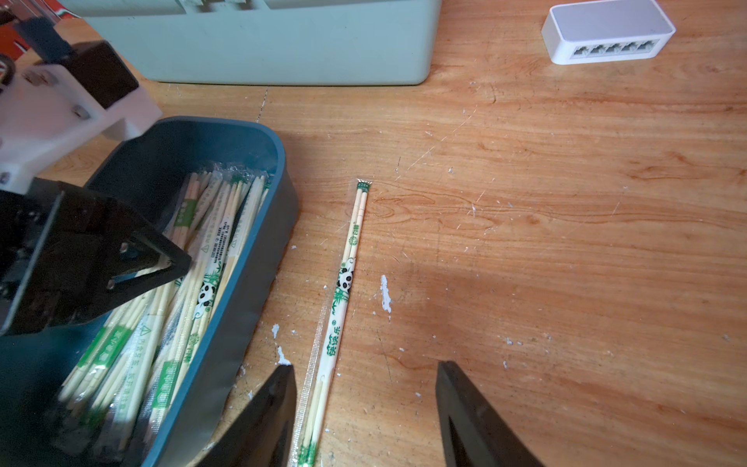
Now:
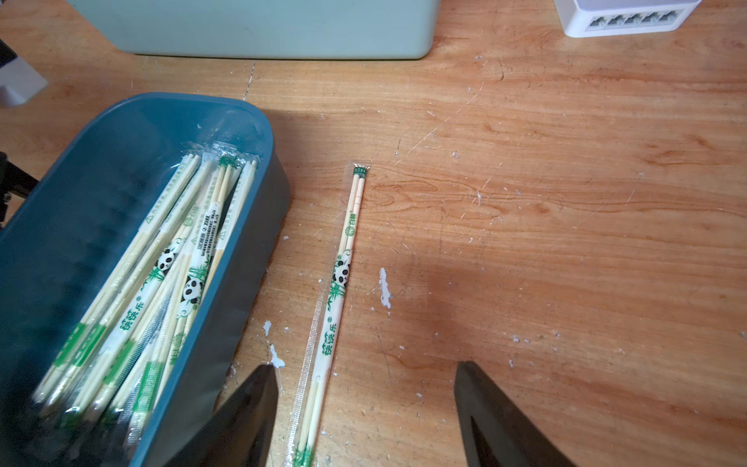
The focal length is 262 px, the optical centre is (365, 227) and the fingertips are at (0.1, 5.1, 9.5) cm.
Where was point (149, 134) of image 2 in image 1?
[171, 153]
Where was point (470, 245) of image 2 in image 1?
[465, 254]
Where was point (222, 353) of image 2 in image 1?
[234, 352]
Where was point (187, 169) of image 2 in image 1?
[201, 185]
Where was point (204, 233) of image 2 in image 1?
[216, 242]
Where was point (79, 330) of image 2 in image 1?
[101, 333]
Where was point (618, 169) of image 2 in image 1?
[604, 183]
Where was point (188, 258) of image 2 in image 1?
[202, 265]
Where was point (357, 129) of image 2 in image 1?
[360, 147]
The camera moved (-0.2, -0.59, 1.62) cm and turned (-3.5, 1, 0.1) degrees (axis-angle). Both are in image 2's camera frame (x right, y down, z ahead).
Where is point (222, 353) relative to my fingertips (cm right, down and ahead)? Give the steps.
Same point in image 1: (234, 352)
Lens distortion: small
With the camera's turn undone = (234, 352) rotated by (3.5, -1, -0.1) degrees = (232, 334)
Shift in y = 334 − 353 = -19 px
Pixels from centre = 334 − 227 = 107 px
Depth = (focal length × move down − pixels from centre × move ahead) ÷ shift = (262 × (-0.59) − 107 × 1.62) ÷ (-19) = (-154.58 − 173.34) ÷ (-19) = -327.92 ÷ (-19) = 17.3 cm
Right of the camera ≈ -9.5 cm
Down from the camera ≈ 7.7 cm
Offset = (right, down, depth) − fingertips = (-9.5, 7.7, 17.3) − (0.1, 5.1, 9.5) = (-9.6, 2.6, 7.8) cm
Between the fingers? no
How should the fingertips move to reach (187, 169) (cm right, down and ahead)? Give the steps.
Same point in image 1: (201, 185)
Lens distortion: small
With the camera's turn undone = (201, 185) rotated by (3.5, -1, -0.1) degrees = (192, 168)
Shift in x = 192 − 187 = 5 px, too small to triangulate
Depth by eye ≈ 24.9 cm
Right of the camera ≈ -17.0 cm
Down from the camera ≈ -5.2 cm
Offset = (right, down, depth) − fingertips = (-17.0, -5.2, 24.9) − (0.1, 5.1, 9.5) = (-17.1, -10.3, 15.4) cm
Between the fingers? no
